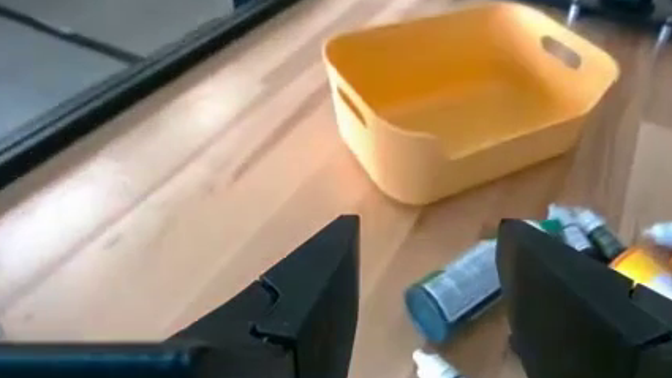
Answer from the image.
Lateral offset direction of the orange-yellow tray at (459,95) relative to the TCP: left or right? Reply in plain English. From the hand's current position, the orange-yellow tray at (459,95) is to the right.
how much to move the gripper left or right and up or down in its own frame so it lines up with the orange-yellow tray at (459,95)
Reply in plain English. To line the gripper up with the orange-yellow tray at (459,95) in its own frame, it should move 5.4 cm right and 6.1 cm down.
